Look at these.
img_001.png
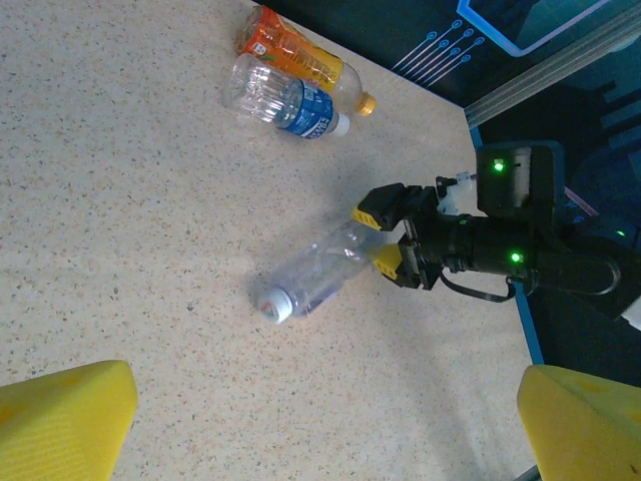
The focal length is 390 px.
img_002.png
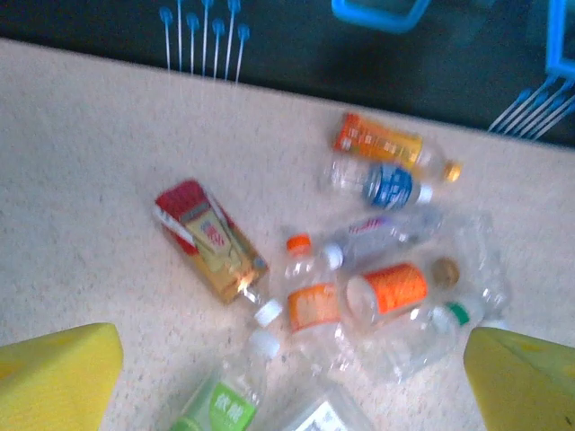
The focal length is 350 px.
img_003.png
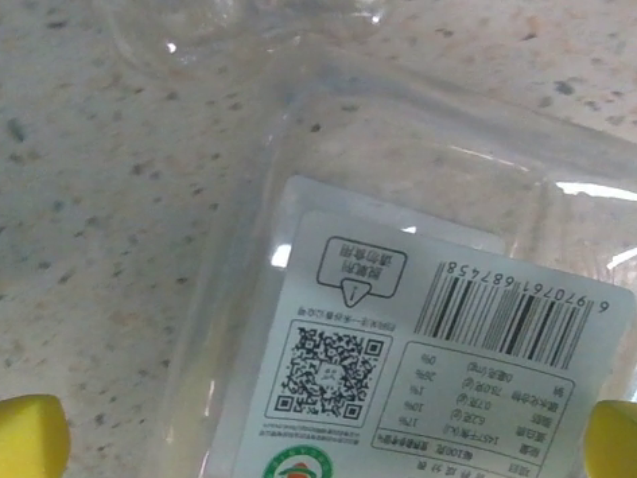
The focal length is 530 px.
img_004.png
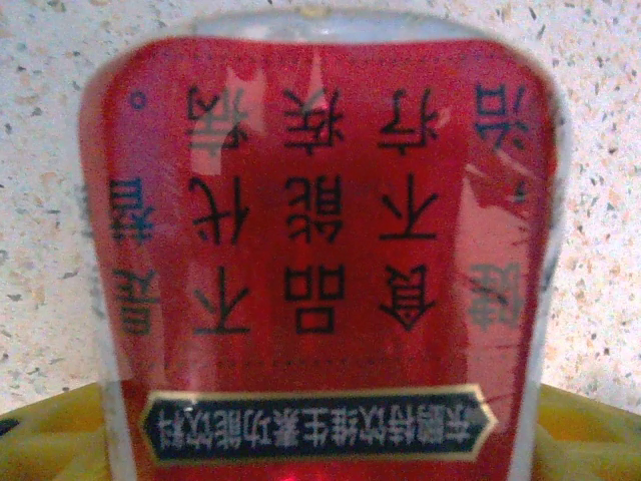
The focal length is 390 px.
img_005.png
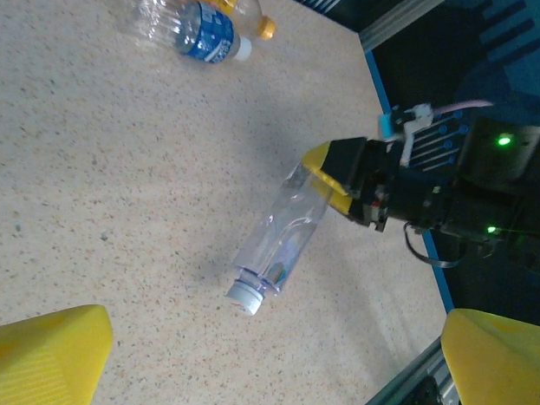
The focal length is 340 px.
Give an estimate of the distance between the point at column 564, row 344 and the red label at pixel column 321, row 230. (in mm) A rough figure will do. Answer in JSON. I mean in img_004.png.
{"value_mm": 111}
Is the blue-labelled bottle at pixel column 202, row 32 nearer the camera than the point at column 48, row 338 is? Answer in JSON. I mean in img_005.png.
{"value": false}
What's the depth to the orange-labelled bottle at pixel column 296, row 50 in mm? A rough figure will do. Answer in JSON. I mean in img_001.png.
{"value_mm": 474}
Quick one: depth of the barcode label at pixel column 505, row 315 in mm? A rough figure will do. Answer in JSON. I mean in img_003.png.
{"value_mm": 89}
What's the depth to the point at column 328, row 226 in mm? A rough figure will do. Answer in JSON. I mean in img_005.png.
{"value_mm": 523}
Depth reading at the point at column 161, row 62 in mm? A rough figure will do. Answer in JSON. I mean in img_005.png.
{"value_mm": 402}
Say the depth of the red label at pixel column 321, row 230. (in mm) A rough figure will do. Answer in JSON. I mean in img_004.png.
{"value_mm": 56}
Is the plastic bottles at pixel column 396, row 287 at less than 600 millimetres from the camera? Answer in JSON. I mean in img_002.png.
{"value": true}
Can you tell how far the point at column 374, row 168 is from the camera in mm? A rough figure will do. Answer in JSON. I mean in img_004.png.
{"value_mm": 57}
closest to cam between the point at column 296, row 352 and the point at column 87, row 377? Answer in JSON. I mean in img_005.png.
{"value": "point at column 87, row 377"}
